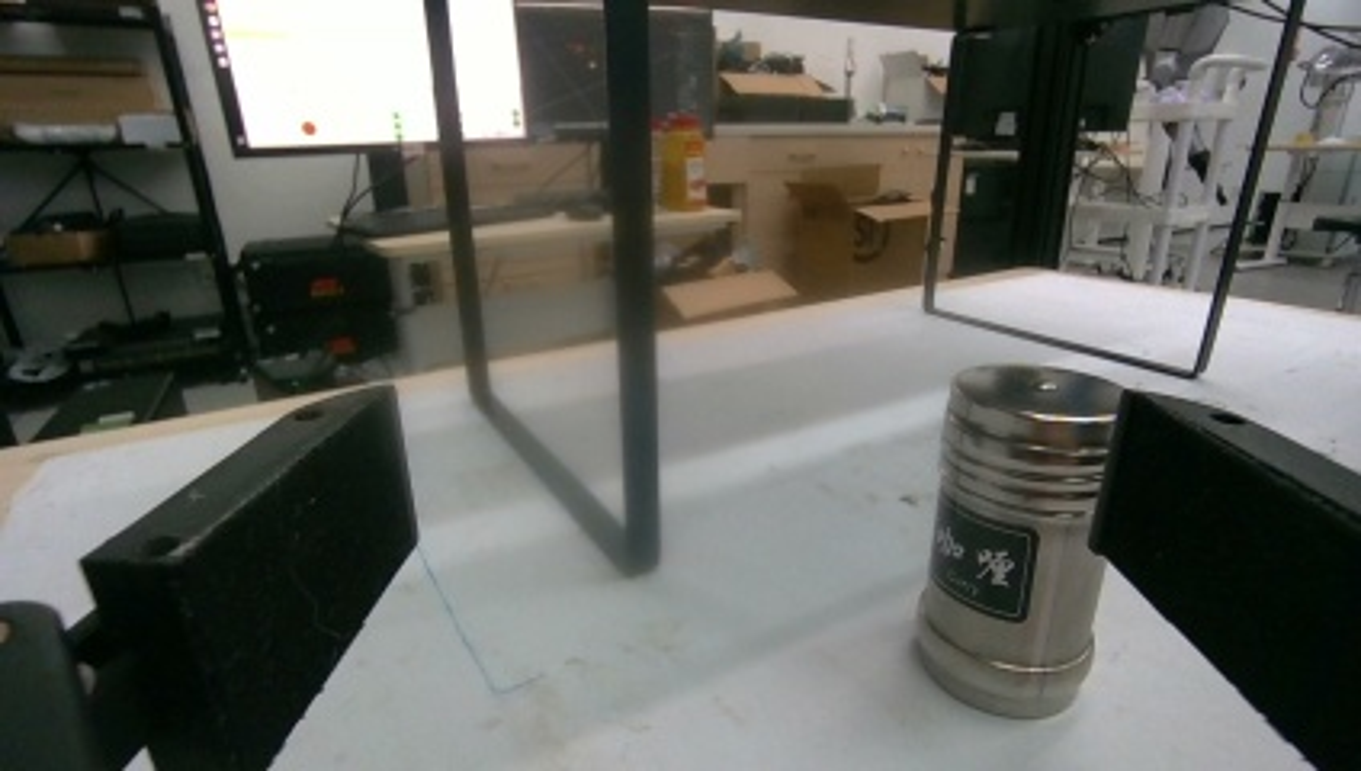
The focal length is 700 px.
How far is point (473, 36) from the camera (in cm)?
33.6
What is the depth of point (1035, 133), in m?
1.52
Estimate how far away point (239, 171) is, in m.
2.56
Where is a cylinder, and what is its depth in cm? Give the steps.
Pixel: (1012, 589)
Edges: (996, 710), (1037, 366)
Span in pixels = √((1037 − 996)² + (710 − 366)²) = 346 px
True span ≈ 8.5 cm
Distance = focal length × true span / span in pixels = 700 × 8.5 / 346 = 17.2 cm
